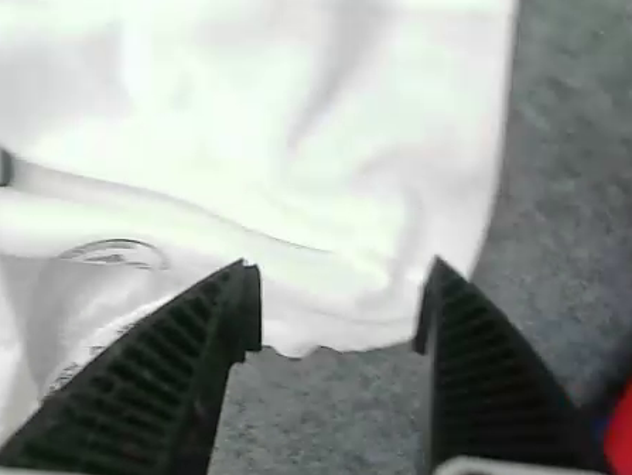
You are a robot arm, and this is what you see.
How far away from the viewer does pixel 390,143 sit?
20.2 centimetres
How far away from the viewer does pixel 474,37 sit?
18.9 centimetres
How far away from the viewer does pixel 625,455 sit?
19.6 centimetres
How far away from the viewer does pixel 420,205 sit?
21.1 centimetres
How far away from the viewer does pixel 581,372 sit?
23.8 centimetres
